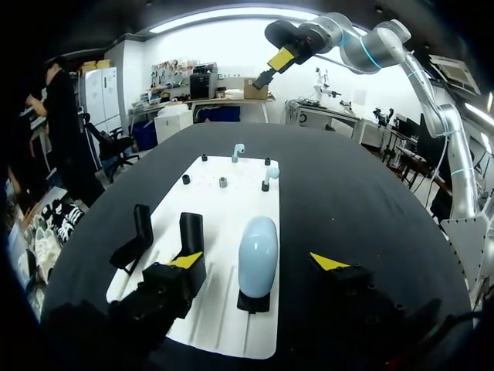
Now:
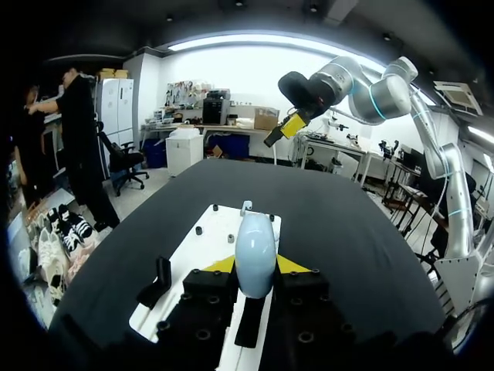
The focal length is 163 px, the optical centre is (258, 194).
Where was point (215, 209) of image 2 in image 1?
[204, 159]
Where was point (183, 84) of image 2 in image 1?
[168, 64]
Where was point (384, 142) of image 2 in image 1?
[378, 110]
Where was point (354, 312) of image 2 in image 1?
[377, 261]
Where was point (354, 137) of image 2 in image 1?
[348, 104]
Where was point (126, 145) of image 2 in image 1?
[114, 131]
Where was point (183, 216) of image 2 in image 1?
[170, 171]
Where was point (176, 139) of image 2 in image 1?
[165, 117]
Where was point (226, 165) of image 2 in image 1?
[215, 124]
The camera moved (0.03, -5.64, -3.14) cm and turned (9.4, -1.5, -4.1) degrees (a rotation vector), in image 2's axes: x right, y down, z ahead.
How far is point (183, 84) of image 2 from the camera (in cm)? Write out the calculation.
In image 1: (168, 64)
Lens distortion: too large to triangulate
Estimated depth ~ 261.0 cm
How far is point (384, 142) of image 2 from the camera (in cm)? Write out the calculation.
In image 1: (378, 110)
Lens distortion: too large to triangulate
Estimated depth ~ 219.4 cm
